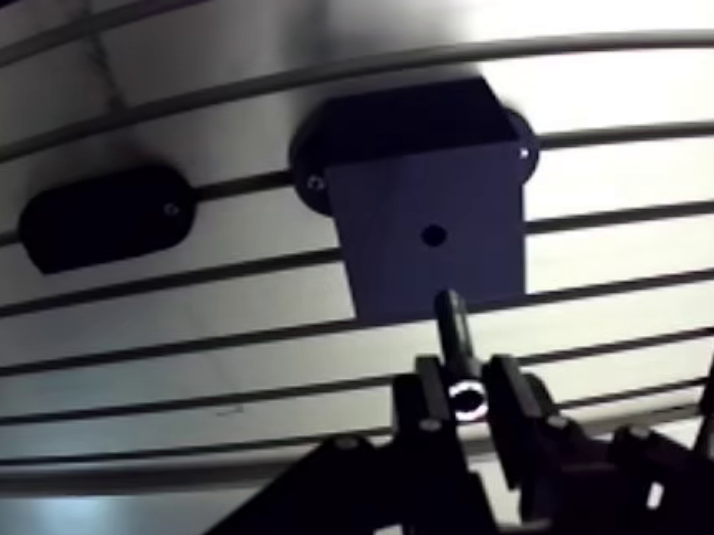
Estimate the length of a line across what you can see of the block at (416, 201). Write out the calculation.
True size ≈ 7.6 cm
Edges: (327, 216), (523, 185)
Apparent size = √((523 - 327)² + (216 - 185)²) = 198 px
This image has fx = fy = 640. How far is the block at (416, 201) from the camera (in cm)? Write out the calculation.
Distance = focal length × true size / apparent size = 640 × 7.6 / 198 = 24.6 cm
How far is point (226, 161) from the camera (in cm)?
30.2
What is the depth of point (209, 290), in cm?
35.3
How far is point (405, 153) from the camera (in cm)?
22.7
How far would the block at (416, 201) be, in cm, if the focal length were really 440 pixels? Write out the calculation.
Distance = focal length × true size / apparent size = 440 × 7.6 / 198 = 16.9 cm
